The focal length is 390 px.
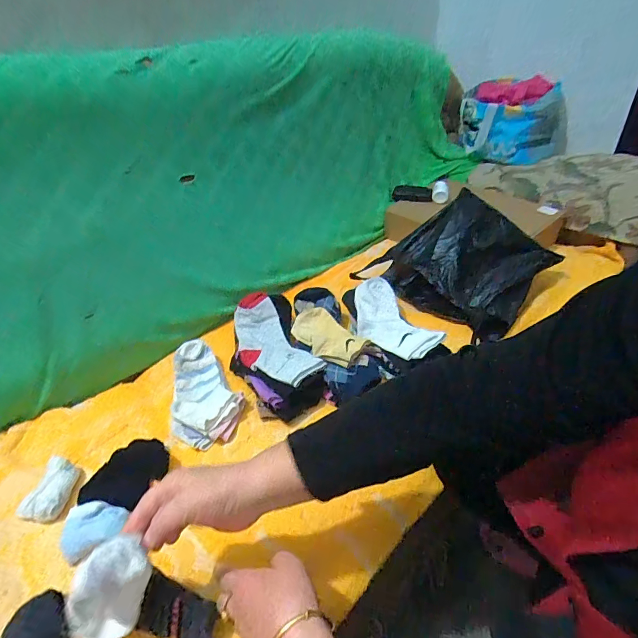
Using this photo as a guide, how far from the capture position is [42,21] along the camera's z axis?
714 millimetres

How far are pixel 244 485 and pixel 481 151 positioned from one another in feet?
4.059

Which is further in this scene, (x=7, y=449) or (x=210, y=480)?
(x=7, y=449)

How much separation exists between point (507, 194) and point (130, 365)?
1.017m

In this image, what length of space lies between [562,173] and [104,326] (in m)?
1.159

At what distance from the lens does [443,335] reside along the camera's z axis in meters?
0.669

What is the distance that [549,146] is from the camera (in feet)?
3.806

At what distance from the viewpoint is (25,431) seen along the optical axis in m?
0.636

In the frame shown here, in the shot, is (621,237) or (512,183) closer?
(621,237)

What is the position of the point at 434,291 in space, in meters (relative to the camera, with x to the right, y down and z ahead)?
(0.245, -0.058, 0.830)

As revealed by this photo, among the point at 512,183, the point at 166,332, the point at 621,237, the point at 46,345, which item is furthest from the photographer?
the point at 512,183

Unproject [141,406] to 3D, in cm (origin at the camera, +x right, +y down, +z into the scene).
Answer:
(-30.7, 15.2, 67.9)

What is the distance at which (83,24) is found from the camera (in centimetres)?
71.8

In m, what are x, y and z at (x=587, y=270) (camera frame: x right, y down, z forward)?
(0.660, -0.119, 0.964)

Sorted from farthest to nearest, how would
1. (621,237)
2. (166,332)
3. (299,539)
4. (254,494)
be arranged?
(621,237)
(166,332)
(299,539)
(254,494)

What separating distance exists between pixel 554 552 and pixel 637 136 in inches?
54.31

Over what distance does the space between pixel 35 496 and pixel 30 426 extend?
6.55 inches

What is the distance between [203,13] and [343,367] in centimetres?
66.0

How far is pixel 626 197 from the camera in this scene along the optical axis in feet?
3.049

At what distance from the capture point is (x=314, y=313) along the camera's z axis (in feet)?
2.562

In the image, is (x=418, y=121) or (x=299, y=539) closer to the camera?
(x=299, y=539)

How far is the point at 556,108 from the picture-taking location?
3.640 ft

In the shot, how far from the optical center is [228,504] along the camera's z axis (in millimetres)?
344
